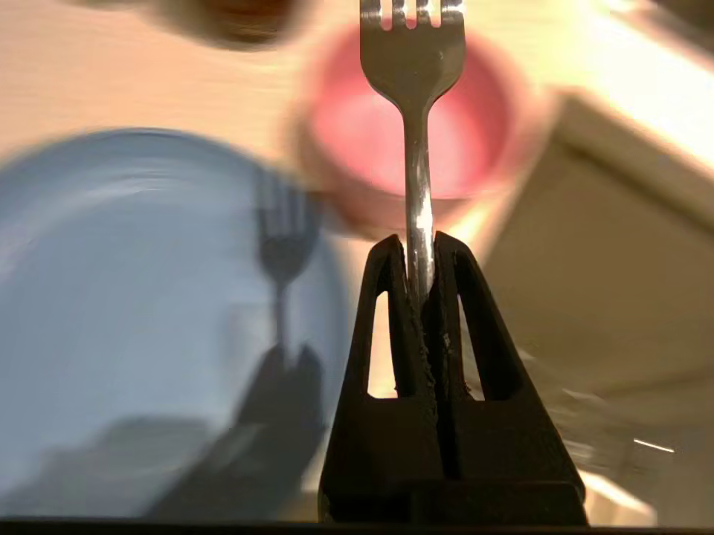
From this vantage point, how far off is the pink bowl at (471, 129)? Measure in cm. 29 centimetres
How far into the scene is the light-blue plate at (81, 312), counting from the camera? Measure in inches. 9 inches
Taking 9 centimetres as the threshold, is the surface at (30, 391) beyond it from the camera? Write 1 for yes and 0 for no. 1
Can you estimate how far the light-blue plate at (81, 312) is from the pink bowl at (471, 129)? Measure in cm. 23 centimetres
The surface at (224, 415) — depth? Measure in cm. 22 centimetres
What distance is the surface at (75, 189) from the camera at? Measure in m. 0.25 metres
